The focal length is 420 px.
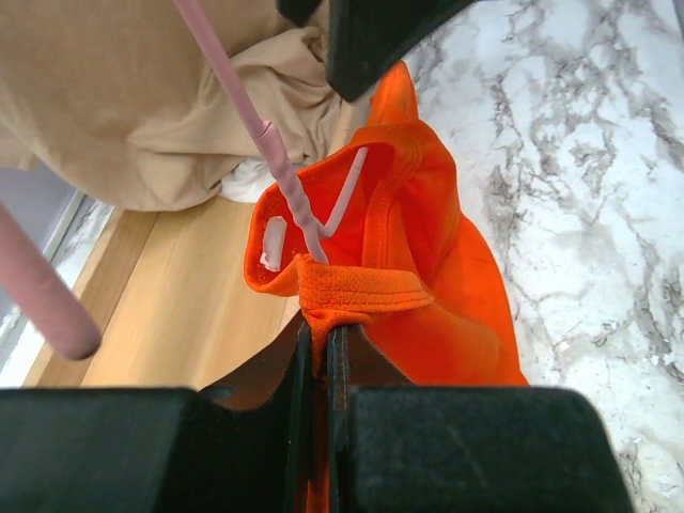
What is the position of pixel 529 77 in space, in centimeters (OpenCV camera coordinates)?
(22.1, -22.2, 50.0)

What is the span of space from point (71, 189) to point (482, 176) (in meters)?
0.519

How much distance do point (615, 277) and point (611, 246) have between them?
3.2 cm

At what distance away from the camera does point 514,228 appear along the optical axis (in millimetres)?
411

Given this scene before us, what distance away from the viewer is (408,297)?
0.150 m

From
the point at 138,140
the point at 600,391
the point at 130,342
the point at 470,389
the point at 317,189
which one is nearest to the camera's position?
the point at 470,389

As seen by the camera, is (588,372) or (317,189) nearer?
(317,189)

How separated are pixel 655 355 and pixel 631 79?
1.055 feet

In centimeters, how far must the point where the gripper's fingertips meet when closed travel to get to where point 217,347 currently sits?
28.4

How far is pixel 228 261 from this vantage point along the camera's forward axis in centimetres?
44.4

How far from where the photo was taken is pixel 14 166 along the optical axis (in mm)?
398

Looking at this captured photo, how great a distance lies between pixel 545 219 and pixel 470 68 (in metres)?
0.234

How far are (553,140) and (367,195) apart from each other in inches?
13.76

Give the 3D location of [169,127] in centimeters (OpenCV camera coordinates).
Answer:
(-20.1, -15.3, 47.4)

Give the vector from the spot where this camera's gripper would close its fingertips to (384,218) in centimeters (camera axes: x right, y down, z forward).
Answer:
(2.4, -3.8, 3.8)

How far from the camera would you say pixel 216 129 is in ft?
1.477

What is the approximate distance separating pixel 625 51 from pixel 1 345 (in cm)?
79.3

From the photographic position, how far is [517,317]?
37.0cm

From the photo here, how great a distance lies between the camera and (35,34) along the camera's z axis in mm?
344

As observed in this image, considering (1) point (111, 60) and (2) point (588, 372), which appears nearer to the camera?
(2) point (588, 372)

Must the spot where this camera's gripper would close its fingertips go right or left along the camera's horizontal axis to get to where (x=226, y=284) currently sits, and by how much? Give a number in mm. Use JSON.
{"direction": "left", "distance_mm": 116}

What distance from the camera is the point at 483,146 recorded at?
463mm

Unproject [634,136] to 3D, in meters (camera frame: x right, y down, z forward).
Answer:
(0.303, -0.132, 0.436)

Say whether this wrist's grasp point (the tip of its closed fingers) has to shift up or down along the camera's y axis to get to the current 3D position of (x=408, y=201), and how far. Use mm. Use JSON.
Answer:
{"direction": "up", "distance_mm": 49}

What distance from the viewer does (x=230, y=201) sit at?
1.576ft

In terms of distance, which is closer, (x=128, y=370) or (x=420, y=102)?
(x=128, y=370)

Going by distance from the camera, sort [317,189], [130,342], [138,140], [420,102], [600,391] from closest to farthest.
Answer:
[317,189]
[600,391]
[130,342]
[138,140]
[420,102]
